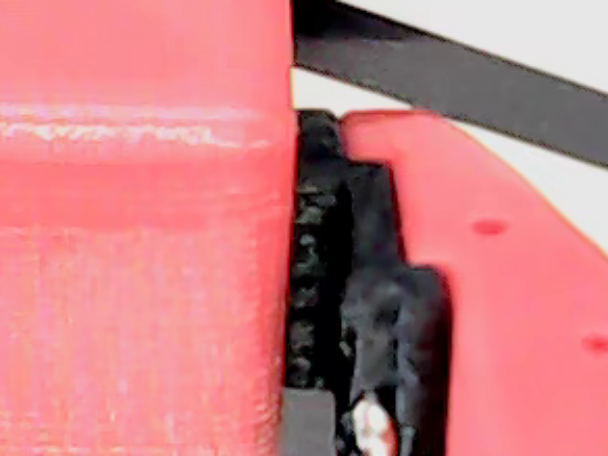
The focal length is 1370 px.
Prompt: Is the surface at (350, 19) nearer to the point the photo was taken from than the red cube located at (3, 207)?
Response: no

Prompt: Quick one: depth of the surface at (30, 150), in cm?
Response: 6.8 cm

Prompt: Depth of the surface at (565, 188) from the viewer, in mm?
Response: 96 mm

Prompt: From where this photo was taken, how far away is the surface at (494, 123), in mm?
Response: 94 mm

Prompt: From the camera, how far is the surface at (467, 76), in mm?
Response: 92 mm

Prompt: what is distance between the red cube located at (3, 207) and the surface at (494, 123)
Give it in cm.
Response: 3.8 cm

